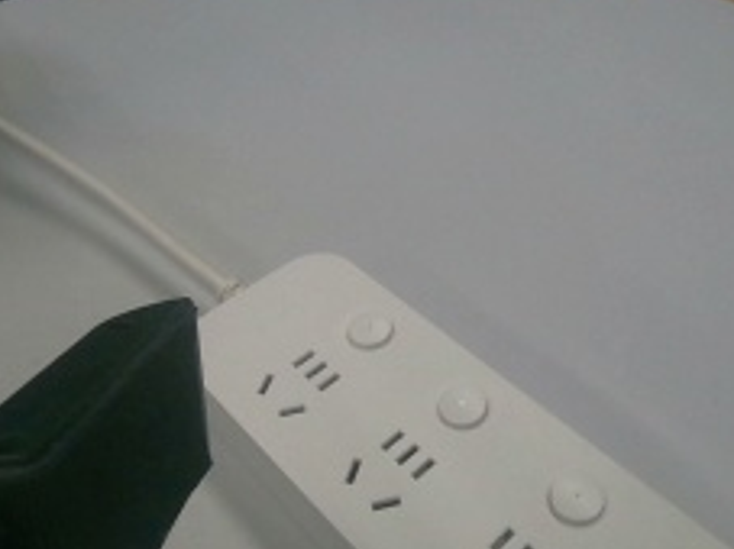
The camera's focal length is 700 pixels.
In this picture, how far from the camera is the power strip located at (496, 495)? (Unit: millimeters) Don't use digits. one hundred eighty-four millimetres
Estimate the camera's range to the surface at (111, 469). (Unit: millimeters) Don't use digits. seventy-one millimetres
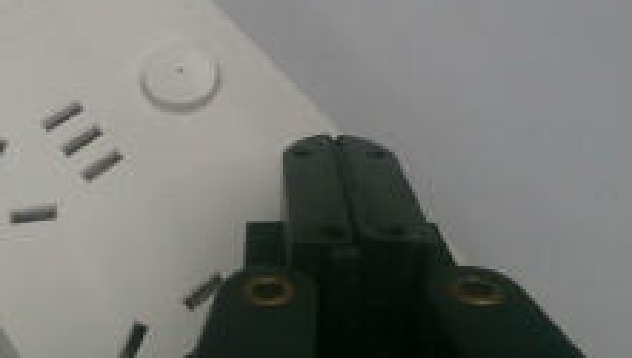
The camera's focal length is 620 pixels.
In this picture, how far from the camera is the surface at (321, 187)? (Unit: millimeters) Don't use digits. eighty-seven millimetres
Estimate the camera's range to the round button located at (178, 75). (Unit: millimeters) Don't use digits. one hundred fifteen millimetres
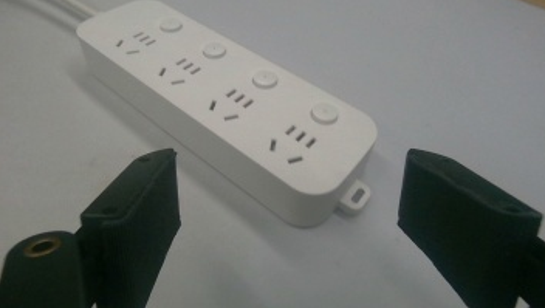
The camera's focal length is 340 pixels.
In this picture, how far from the camera is the strip located at (226, 102)? (Unit: millimeters) Don't use digits. one hundred eighty-two millimetres
Estimate the camera's range to the surface at (483, 81). (Unit: millimeters) Don't use digits. two hundred seventy-three millimetres
